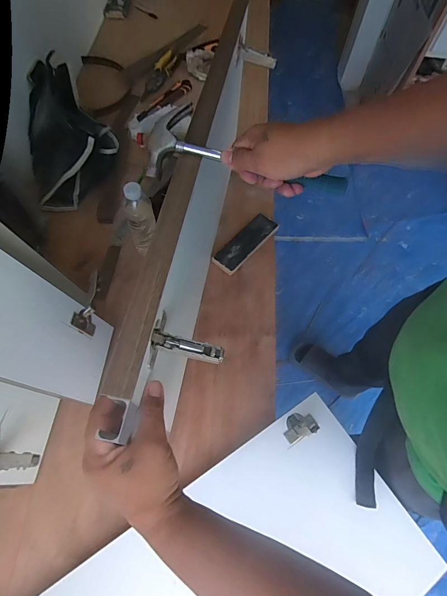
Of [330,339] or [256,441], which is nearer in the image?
[256,441]

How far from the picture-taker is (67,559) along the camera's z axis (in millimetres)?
512

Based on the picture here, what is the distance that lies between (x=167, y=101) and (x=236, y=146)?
760 mm

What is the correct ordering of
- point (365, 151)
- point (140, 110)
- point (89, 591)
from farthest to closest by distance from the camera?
1. point (140, 110)
2. point (89, 591)
3. point (365, 151)

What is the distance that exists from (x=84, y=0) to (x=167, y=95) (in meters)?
0.463

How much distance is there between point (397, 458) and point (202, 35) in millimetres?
1440

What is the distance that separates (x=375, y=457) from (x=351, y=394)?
67.6cm

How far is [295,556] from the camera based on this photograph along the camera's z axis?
0.306 m

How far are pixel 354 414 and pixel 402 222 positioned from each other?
952mm

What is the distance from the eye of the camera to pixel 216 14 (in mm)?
1205

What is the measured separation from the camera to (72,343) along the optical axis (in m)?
0.552

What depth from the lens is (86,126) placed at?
28.66 inches

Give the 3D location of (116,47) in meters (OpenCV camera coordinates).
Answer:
(-0.394, -0.921, 1.223)

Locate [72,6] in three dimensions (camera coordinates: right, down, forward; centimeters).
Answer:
(-48.1, -92.6, 105.8)

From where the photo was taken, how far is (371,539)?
510 millimetres

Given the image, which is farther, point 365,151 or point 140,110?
point 140,110

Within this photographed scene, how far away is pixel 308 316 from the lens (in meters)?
1.366

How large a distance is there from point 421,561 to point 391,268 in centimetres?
124.8

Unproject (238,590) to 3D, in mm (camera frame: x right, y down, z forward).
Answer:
(13, 250, 285)

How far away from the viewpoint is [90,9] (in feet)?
3.704

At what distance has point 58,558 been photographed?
51.0 centimetres

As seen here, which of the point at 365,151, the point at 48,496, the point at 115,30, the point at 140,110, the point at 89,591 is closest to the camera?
the point at 365,151

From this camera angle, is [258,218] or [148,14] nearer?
[258,218]
